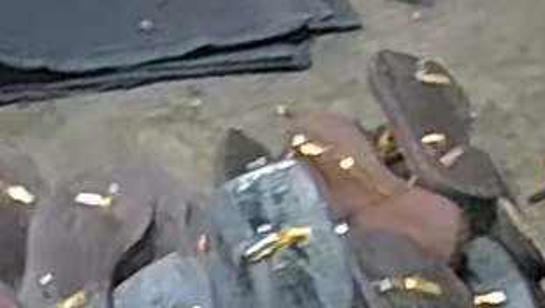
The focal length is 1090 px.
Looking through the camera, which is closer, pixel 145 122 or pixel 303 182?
pixel 303 182

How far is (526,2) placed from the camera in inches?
45.97

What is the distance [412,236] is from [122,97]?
40.0 centimetres

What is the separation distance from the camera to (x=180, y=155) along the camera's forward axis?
1.026 meters

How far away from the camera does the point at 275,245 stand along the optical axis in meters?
0.693

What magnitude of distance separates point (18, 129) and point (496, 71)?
1.575ft

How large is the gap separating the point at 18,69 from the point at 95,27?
0.092 meters

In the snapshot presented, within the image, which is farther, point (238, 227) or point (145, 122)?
point (145, 122)

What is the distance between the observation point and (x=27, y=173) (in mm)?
897

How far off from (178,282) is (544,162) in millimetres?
398

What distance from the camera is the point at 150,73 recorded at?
1.089 m

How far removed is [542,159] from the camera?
985 millimetres

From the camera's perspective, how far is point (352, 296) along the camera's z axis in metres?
0.687

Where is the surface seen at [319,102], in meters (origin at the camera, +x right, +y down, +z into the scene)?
(0.045, -0.050, 1.084)

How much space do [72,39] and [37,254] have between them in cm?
38.7

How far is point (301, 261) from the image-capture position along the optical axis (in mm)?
690

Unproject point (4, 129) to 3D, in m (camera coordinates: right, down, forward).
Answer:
(-0.262, -0.025, 1.047)

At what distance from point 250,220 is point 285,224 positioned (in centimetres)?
2.3

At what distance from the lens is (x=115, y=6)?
1131 millimetres

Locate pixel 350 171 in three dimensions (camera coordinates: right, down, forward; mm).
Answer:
(60, 14, 848)
